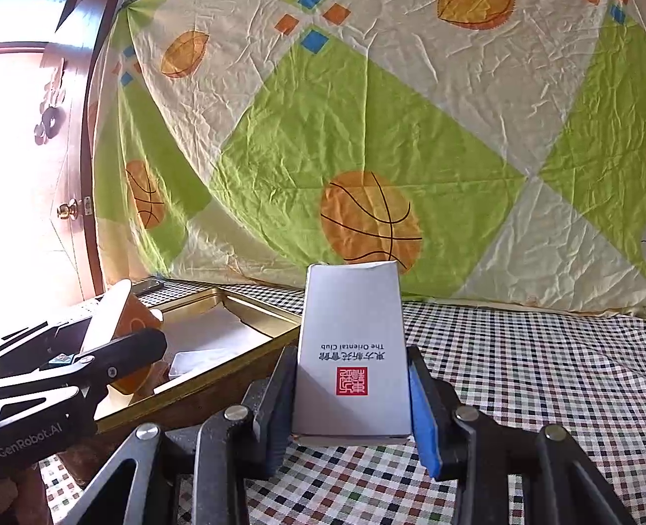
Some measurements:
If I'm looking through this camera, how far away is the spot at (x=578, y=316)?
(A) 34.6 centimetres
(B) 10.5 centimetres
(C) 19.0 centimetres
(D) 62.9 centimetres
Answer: (A) 34.6 centimetres
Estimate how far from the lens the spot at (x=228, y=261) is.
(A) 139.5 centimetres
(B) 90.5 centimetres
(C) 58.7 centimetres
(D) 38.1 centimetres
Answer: (C) 58.7 centimetres
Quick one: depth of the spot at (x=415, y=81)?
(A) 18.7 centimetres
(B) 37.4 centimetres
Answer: (B) 37.4 centimetres
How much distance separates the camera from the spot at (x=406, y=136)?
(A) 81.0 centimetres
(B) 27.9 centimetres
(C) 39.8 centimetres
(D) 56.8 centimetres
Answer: (C) 39.8 centimetres
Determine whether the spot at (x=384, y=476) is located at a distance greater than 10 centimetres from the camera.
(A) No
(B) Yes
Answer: (B) Yes
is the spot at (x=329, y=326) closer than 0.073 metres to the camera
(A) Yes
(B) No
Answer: (B) No
